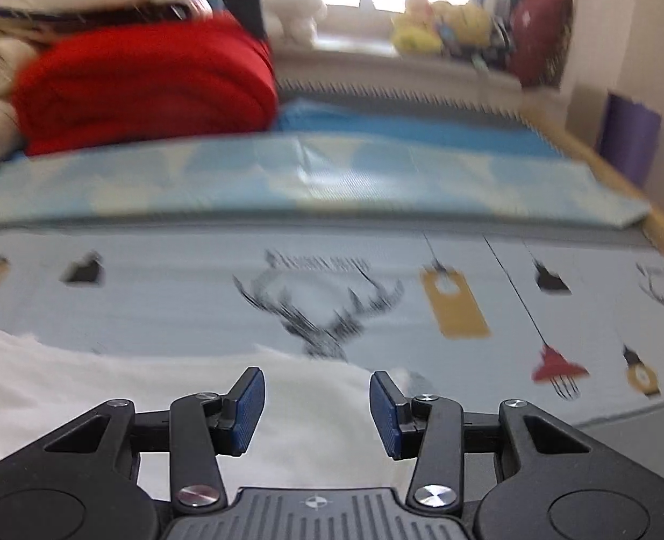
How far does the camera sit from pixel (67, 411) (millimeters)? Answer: Around 259 millimeters
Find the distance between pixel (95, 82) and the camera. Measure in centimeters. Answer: Around 62 centimeters
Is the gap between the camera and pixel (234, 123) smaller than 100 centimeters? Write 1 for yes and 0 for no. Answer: 1
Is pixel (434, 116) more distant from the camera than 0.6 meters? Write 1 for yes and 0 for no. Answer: 1
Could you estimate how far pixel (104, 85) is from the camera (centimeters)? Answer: Around 63 centimeters
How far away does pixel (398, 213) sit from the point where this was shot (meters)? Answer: Around 0.59 meters
